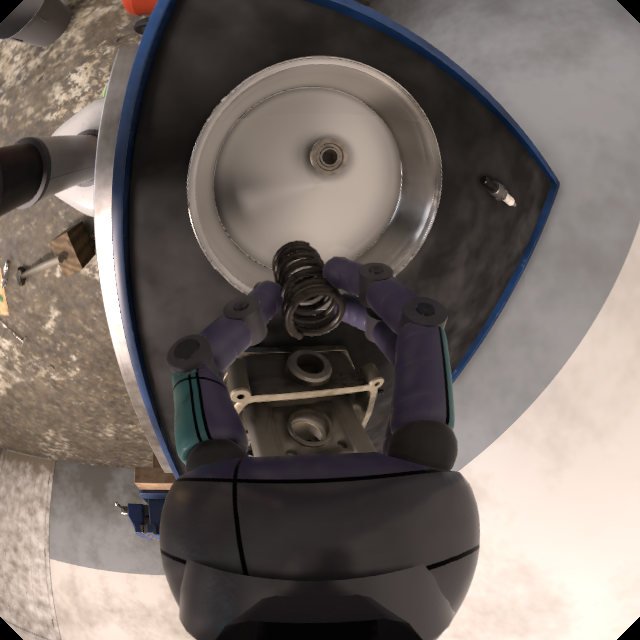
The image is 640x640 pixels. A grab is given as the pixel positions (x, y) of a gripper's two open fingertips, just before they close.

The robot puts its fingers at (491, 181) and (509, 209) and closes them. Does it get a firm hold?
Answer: No

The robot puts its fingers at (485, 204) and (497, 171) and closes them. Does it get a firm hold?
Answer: Yes

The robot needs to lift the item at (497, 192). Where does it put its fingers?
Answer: [[490, 207], [502, 176]]

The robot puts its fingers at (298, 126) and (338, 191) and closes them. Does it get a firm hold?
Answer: Yes

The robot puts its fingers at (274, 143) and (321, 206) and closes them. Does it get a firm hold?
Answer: No

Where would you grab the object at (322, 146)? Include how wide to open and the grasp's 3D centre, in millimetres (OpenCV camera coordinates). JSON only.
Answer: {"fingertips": [[319, 191], [329, 122]], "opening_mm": 44, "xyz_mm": [3, -97, 136]}

